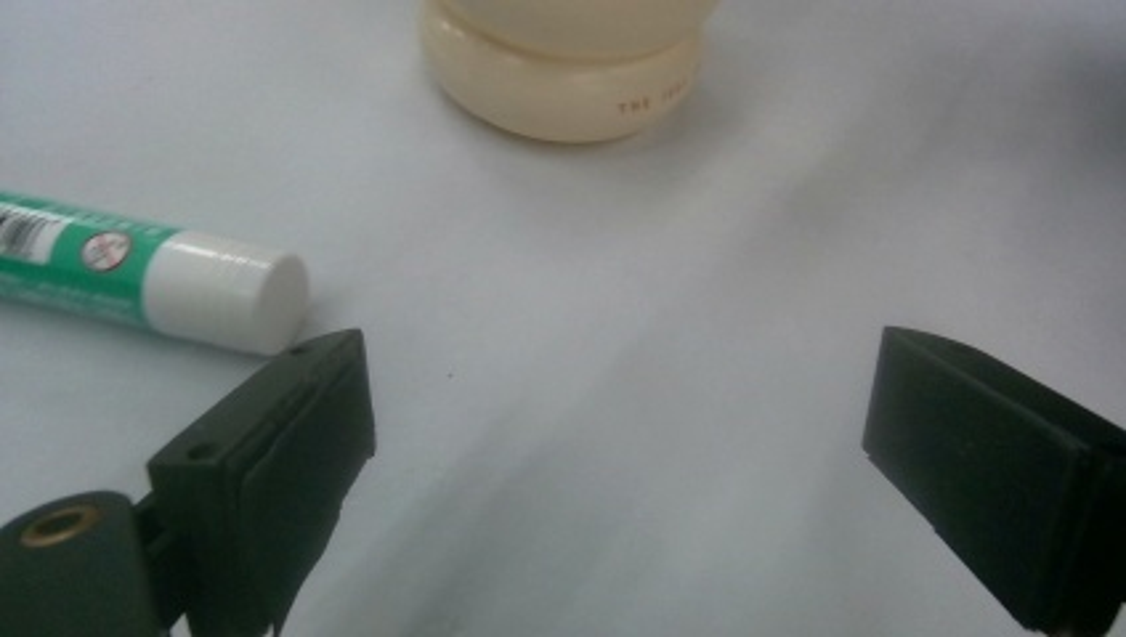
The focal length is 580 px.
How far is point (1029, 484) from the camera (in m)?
0.065
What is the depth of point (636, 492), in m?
0.136
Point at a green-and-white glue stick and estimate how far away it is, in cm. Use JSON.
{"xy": [142, 274], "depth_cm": 12.6}
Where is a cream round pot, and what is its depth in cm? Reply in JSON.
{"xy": [566, 65], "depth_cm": 17.1}
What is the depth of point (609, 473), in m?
0.138
